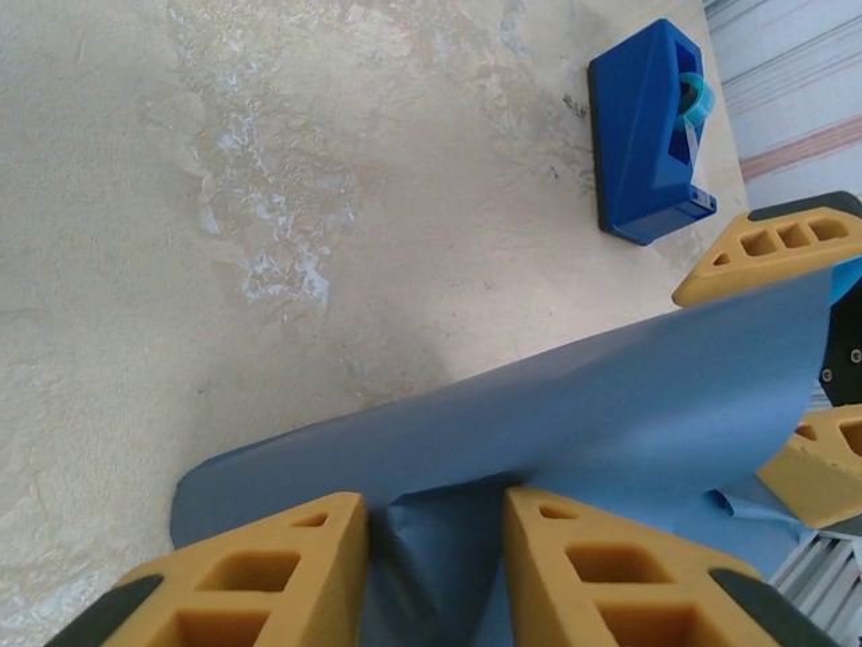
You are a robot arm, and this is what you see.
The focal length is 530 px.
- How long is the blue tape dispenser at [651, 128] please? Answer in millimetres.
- Around 158 millimetres long.
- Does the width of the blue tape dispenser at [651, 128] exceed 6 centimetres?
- yep
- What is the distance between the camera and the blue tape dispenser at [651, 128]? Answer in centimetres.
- Depth: 38.3 centimetres.
